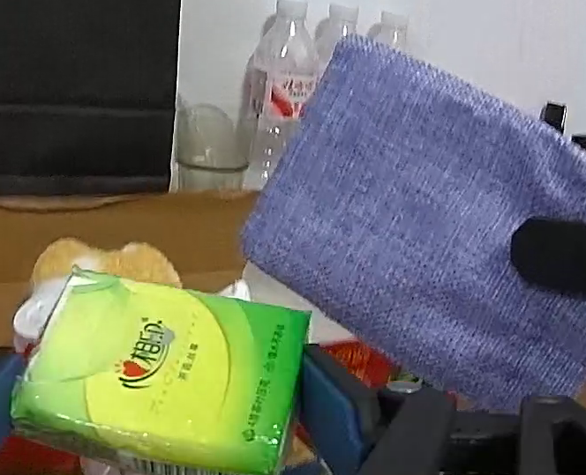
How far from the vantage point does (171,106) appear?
0.55 m

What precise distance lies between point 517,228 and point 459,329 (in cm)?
3.6

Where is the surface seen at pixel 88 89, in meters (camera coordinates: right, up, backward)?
(-0.170, 0.125, -0.525)

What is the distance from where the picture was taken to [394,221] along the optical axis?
21.1 centimetres

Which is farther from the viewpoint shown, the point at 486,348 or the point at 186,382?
the point at 486,348

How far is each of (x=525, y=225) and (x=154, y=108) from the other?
420 millimetres

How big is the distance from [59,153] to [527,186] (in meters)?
0.44

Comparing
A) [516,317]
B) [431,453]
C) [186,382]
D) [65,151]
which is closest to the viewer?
[431,453]

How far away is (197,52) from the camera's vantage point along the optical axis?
2.189ft

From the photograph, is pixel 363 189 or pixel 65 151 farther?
pixel 65 151

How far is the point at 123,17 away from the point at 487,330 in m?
0.43

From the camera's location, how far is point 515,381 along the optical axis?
19.9 centimetres

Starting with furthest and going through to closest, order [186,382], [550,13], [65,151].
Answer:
1. [550,13]
2. [65,151]
3. [186,382]

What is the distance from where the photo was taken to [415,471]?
83 millimetres

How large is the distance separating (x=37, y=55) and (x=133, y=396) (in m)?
0.45

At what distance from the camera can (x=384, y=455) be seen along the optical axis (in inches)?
3.48

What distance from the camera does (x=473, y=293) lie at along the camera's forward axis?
0.20 meters

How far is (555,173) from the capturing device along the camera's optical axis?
190 millimetres

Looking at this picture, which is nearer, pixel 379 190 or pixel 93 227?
pixel 379 190

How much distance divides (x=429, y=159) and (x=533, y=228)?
40 millimetres

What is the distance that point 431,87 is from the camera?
0.20m

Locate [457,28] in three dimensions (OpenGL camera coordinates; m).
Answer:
(0.214, 0.254, -0.782)

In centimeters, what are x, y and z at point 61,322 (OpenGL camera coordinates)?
(-5.2, -2.0, -14.4)
